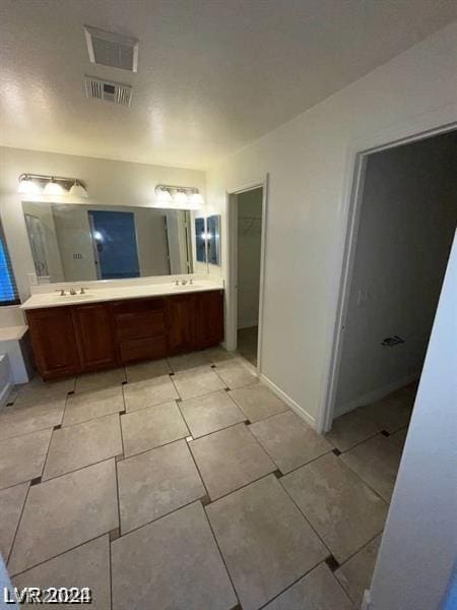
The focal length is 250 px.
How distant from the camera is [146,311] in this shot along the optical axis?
9.69 ft

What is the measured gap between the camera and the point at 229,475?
170cm

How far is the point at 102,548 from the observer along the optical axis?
130cm

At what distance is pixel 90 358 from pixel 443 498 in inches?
118

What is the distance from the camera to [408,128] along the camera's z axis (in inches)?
48.9

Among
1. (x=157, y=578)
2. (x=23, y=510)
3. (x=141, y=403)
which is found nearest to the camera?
(x=157, y=578)

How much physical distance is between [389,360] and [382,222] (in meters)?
1.38

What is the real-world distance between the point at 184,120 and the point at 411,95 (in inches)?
60.5

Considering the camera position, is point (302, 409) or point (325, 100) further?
point (302, 409)

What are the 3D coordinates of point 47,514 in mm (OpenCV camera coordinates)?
(-1062, 1229, 1453)

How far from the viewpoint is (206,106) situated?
176 cm

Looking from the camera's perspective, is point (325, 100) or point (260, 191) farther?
point (260, 191)

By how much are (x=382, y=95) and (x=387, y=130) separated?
0.20 m

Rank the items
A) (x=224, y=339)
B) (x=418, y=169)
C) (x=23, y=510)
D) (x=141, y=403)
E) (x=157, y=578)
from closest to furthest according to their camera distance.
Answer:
1. (x=157, y=578)
2. (x=23, y=510)
3. (x=418, y=169)
4. (x=141, y=403)
5. (x=224, y=339)

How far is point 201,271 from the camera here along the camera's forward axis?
12.3 ft

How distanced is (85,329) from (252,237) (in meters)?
2.84

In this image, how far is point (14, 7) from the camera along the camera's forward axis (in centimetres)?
99

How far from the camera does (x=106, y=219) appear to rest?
3064 millimetres

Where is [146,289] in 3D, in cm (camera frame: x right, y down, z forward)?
(-107, -21, 326)

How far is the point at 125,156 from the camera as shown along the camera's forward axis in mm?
2891

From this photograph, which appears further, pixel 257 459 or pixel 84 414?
pixel 84 414

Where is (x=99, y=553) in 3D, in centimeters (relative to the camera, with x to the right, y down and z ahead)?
(-67, 128, 128)

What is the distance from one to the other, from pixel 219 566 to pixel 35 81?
2858 millimetres
